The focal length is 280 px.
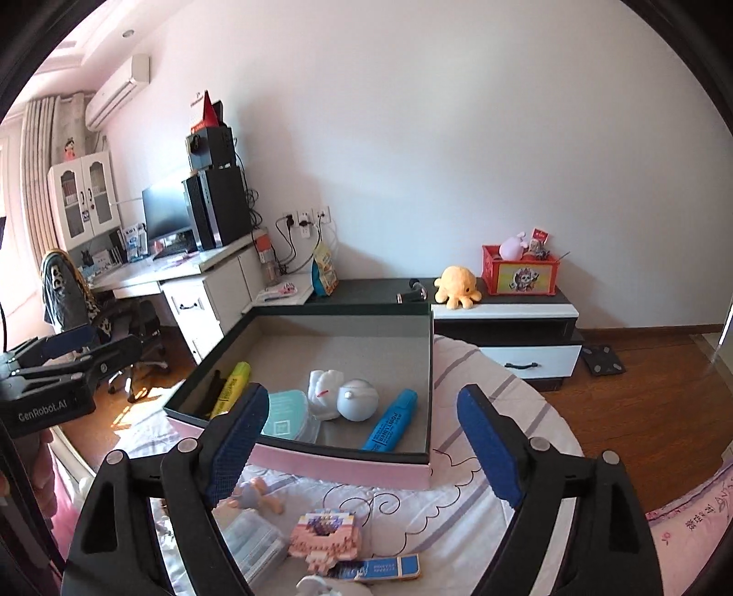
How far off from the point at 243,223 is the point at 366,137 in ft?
2.38

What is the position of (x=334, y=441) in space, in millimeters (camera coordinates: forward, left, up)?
(262, 27, -127)

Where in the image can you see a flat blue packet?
(380, 569)

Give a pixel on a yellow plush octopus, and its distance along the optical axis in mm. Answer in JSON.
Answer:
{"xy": [458, 284], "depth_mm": 1060}

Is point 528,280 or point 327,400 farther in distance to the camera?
point 528,280

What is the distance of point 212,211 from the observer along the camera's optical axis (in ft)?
3.50

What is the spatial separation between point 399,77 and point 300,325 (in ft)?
4.01

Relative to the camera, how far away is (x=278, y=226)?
4.555 feet

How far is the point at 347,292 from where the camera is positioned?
1339mm

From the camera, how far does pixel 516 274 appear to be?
41.97 inches

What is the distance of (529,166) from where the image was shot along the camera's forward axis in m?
1.00

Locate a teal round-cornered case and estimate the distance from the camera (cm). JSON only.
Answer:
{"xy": [287, 413], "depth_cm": 25.9}

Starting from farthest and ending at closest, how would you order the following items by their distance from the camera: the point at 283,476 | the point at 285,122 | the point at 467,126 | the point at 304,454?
the point at 285,122 → the point at 467,126 → the point at 283,476 → the point at 304,454

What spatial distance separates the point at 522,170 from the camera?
102.0 centimetres

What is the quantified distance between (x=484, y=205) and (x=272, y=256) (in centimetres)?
107.8

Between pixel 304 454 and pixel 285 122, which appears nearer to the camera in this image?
pixel 304 454

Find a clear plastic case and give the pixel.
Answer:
(257,546)

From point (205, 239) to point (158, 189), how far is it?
2.080ft

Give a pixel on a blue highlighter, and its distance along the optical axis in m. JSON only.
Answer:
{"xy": [390, 427], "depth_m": 0.255}

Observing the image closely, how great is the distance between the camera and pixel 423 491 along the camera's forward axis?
0.20m

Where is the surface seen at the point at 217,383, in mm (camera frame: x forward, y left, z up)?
(329, 189, -91)

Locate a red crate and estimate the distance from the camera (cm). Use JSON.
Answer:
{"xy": [520, 273], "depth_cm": 105.8}

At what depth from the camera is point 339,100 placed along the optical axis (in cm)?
103.5
